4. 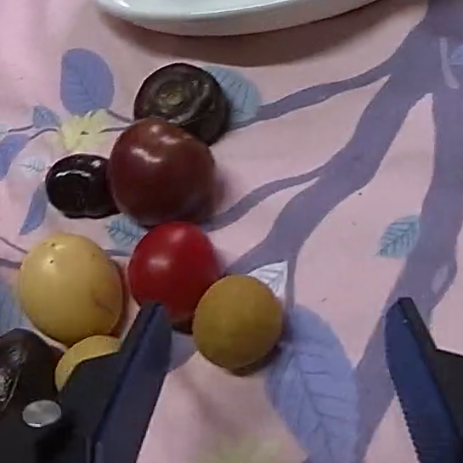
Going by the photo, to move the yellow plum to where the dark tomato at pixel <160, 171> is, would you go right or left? Left
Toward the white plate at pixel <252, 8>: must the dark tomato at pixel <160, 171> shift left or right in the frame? Right
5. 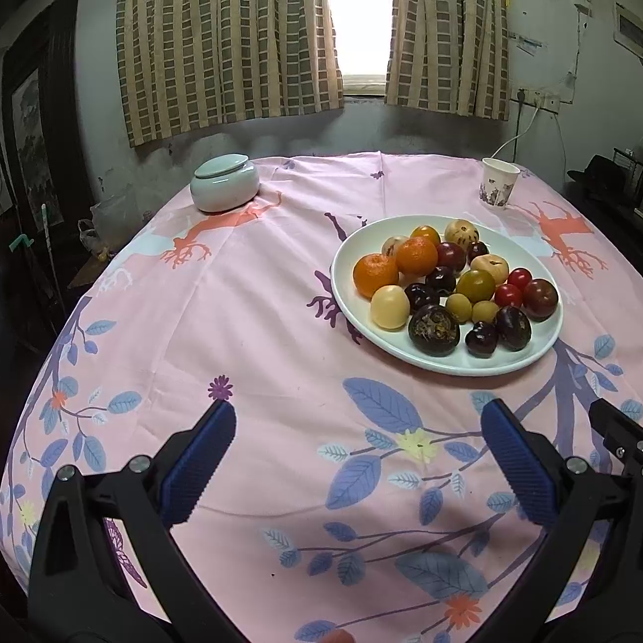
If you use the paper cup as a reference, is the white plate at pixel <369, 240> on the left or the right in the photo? Left
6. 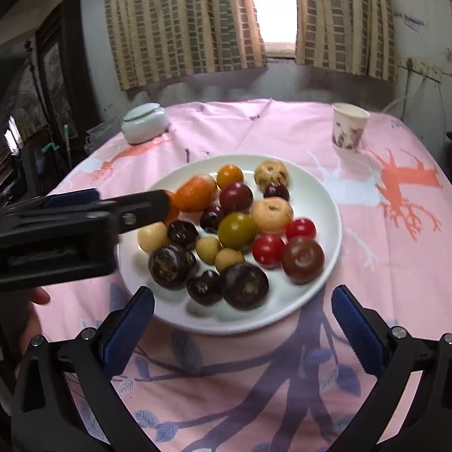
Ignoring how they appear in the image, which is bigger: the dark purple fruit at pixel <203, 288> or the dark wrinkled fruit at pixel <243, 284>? The dark wrinkled fruit
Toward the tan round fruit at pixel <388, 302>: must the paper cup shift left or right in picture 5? Left
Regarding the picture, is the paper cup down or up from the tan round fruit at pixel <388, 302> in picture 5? Up
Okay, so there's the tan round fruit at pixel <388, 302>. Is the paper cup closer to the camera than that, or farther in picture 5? Farther
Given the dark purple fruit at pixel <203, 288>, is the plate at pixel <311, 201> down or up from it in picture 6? Up
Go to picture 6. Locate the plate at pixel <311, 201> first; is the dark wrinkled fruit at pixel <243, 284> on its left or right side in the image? Left
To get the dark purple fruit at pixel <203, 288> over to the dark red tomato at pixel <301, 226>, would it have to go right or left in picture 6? Right
